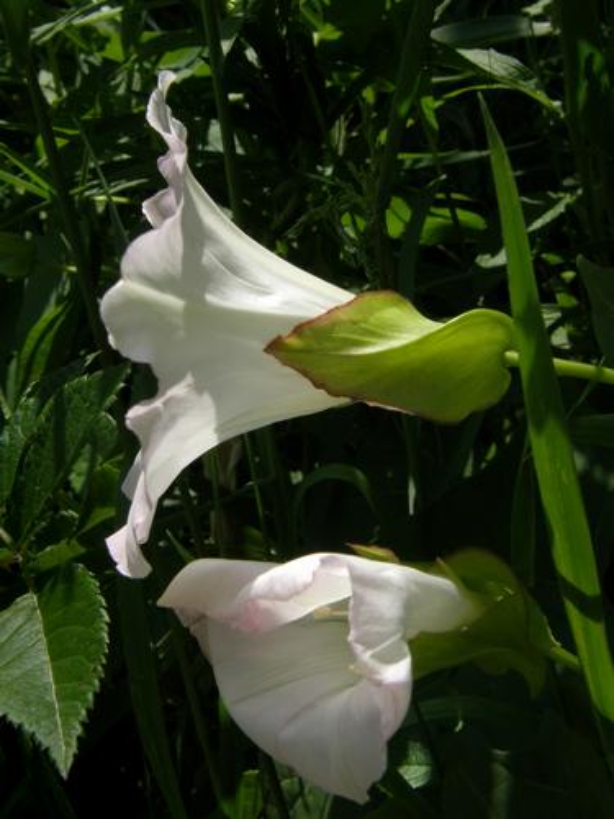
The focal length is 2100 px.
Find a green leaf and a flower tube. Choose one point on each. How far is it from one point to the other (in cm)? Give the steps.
Green leaf: at (401, 357), depth ≈ 22.9 cm
Flower tube: at (203, 333), depth ≈ 23.2 cm
Offset in the image plane ≈ 2.2 cm
Depth offset = 23.2 - 22.9 = 0.3 cm
Total distance = √(offset in the image plane² + depth offset²) = √(2.2² + 0.3²) = 2.2 cm
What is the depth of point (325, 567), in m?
0.215
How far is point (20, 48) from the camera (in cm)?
26.8
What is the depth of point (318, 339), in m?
0.228
